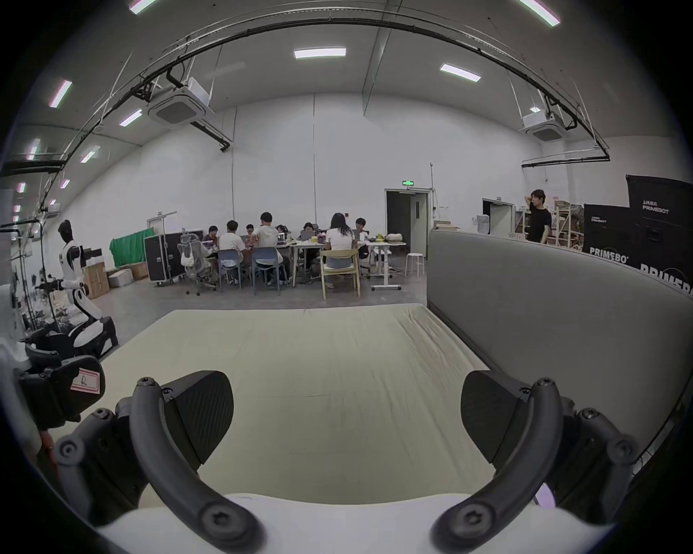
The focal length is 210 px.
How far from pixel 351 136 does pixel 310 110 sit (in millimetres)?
1620

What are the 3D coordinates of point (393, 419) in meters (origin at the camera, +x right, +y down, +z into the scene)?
(0.143, 0.425, 0.513)

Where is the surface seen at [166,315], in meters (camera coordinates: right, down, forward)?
(-1.429, 0.304, 1.210)

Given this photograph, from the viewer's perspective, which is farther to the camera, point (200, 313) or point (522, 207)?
point (522, 207)

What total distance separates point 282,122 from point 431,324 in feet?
22.940

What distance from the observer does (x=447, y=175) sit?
5.894 meters

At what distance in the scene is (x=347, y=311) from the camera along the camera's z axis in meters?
1.325

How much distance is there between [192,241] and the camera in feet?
9.970

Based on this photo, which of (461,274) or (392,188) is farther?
(392,188)

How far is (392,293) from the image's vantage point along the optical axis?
10.457 ft

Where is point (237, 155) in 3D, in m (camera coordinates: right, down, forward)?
(-3.480, -3.882, 5.225)

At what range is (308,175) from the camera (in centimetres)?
560.3

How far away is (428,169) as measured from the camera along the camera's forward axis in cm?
581.1

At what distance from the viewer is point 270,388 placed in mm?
645

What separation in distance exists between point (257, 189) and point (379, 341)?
20.383 ft

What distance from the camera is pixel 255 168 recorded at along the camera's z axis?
540.1 centimetres

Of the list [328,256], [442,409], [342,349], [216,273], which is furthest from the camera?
[216,273]

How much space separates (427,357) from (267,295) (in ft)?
9.738

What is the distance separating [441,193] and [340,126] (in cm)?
391.9

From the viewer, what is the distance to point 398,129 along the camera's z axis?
540.8 cm

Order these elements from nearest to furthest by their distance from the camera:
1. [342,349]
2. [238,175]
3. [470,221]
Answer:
[342,349], [238,175], [470,221]

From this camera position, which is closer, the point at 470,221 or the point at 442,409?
the point at 442,409

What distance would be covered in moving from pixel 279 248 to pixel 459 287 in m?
3.003
